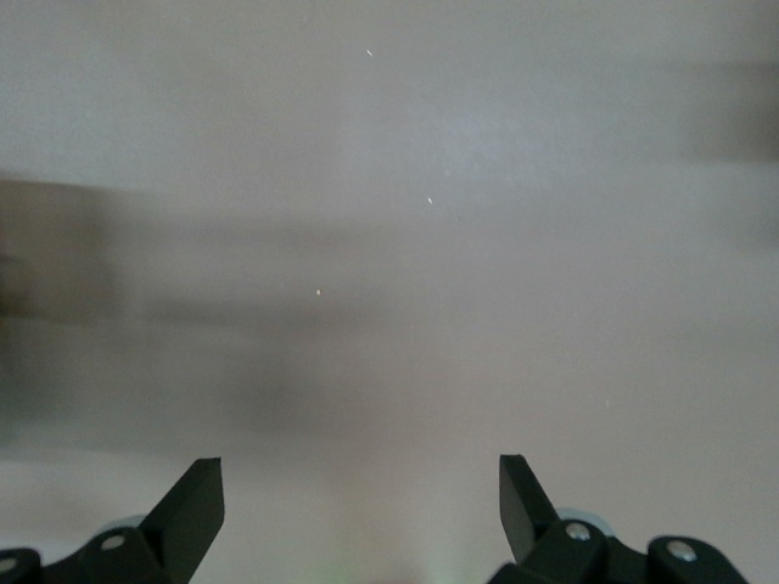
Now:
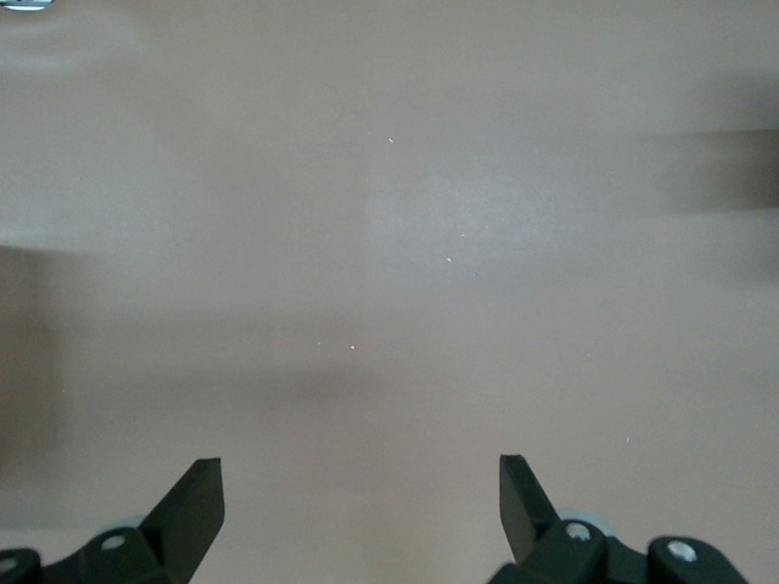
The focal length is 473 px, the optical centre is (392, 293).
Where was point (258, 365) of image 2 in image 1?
[215, 306]
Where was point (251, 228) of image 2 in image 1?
[205, 151]
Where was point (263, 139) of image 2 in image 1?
[218, 43]
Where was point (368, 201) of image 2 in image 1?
[340, 126]
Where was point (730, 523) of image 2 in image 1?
[699, 488]
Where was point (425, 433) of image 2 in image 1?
[393, 386]
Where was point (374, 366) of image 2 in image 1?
[341, 313]
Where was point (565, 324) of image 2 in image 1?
[553, 279]
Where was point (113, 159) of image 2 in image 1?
[39, 58]
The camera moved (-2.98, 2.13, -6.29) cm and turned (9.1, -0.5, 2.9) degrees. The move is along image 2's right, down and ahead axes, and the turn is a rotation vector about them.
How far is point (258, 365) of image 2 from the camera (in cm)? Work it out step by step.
Match in image 1: (215, 306)
Lens distortion: small
Corrected for the turn = (215, 306) rotated by (-9.1, 0.5, -2.9) degrees = (219, 391)
Parallax in x = 219 - 258 = -39 px
Pixels from centre = 219 - 392 = -173 px
Depth = (focal length × move right - pixels from centre × move ahead) / parallax = (473 × (-2.98) - (-173) × (-6.29)) / (-39) = (-1409.54 - 1088.17) / (-39) = -2497.71 / (-39) = 64.0 cm
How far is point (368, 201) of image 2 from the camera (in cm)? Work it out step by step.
Match in image 1: (340, 126)
Lens distortion: small
Corrected for the turn = (340, 126) rotated by (-9.1, 0.5, -2.9) degrees = (340, 209)
Parallax in x = 340 - 368 = -28 px
Pixels from centre = 340 - 392 = -52 px
Depth = (focal length × move right - pixels from centre × move ahead) / parallax = (473 × (-2.98) - (-52) × (-6.29)) / (-28) = (-1409.54 - 327.08) / (-28) = -1736.62 / (-28) = 62.0 cm
